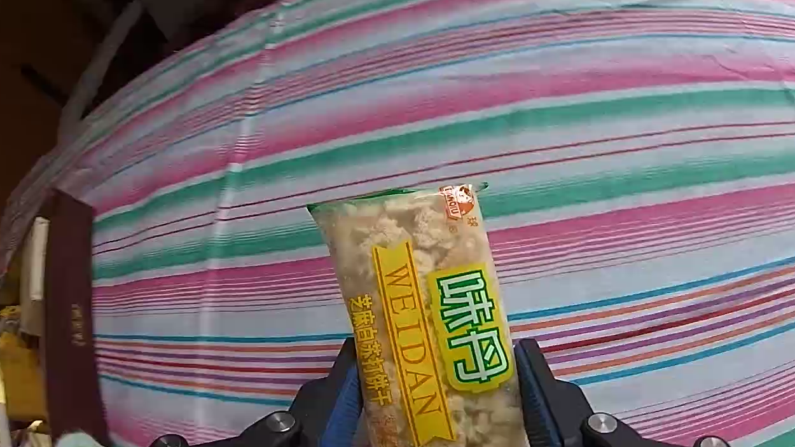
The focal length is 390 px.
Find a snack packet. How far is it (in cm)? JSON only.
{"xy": [430, 340], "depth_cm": 10.0}
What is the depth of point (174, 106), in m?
0.271
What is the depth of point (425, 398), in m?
0.096
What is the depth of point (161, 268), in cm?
20.5
